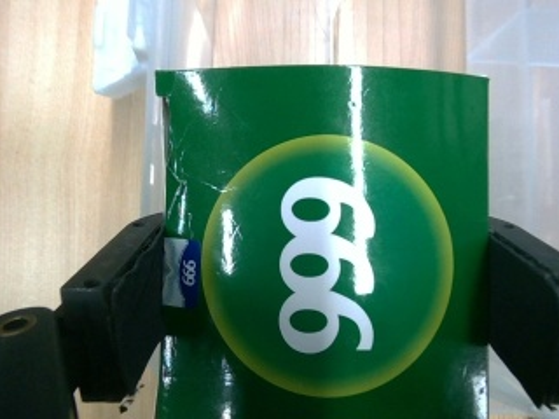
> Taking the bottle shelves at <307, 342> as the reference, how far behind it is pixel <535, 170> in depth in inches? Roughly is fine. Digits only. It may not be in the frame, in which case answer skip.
skip
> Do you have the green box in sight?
yes
